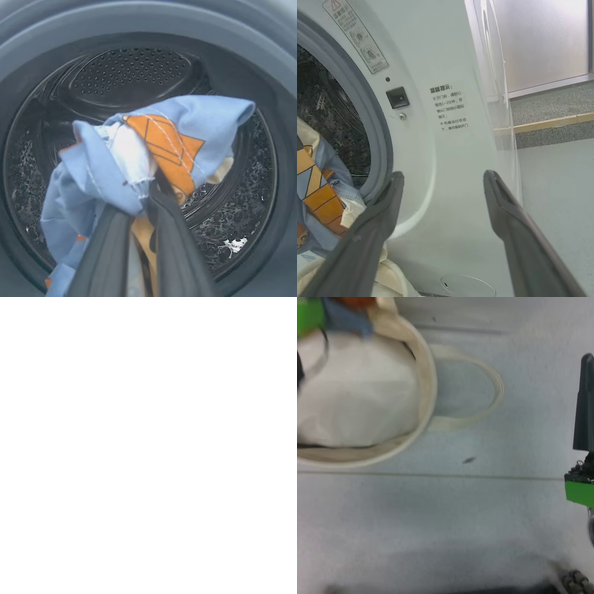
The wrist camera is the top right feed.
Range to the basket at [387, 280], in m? ~0.389 metres
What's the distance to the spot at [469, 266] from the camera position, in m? ~0.340 metres
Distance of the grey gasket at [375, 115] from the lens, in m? ~0.245 metres
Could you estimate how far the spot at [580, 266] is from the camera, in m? ~0.442 metres
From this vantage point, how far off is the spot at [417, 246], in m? ~0.348 metres
